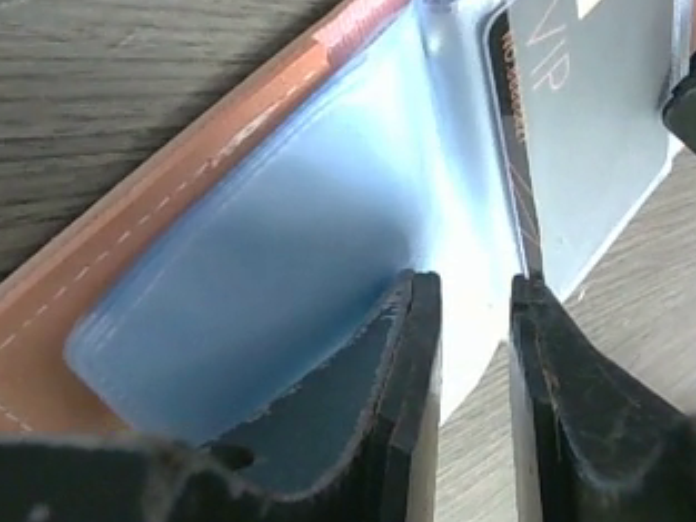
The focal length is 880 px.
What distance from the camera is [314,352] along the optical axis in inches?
5.24

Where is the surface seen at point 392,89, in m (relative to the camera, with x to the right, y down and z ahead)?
(0.006, -0.024, 0.123)

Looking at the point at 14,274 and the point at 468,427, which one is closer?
the point at 14,274

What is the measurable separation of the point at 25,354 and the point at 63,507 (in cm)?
7.2

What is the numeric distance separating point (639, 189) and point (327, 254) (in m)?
0.098

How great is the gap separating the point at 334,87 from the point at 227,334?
35mm

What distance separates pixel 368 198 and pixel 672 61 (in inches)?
3.42

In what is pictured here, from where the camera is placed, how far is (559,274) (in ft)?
0.588

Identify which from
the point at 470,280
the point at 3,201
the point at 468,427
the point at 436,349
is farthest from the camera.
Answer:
the point at 468,427

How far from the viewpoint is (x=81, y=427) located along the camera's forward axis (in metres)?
0.111

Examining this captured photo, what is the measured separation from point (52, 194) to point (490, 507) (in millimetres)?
188

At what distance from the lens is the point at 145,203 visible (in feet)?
0.346

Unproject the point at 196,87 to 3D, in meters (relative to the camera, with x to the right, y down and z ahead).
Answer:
(-0.018, -0.021, 0.107)

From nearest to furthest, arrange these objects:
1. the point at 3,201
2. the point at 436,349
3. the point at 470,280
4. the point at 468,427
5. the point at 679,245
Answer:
1. the point at 3,201
2. the point at 436,349
3. the point at 470,280
4. the point at 468,427
5. the point at 679,245

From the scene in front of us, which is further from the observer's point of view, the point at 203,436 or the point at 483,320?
the point at 483,320

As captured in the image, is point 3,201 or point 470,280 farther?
point 470,280

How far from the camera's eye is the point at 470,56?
0.402ft

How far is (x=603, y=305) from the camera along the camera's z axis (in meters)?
0.249

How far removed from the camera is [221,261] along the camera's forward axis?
0.113 meters

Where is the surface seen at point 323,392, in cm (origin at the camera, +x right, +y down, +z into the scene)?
(-0.2, 1.4, 9.6)

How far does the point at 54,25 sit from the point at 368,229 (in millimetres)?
56

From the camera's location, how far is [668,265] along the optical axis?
11.01 inches

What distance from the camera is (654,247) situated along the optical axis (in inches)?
10.28
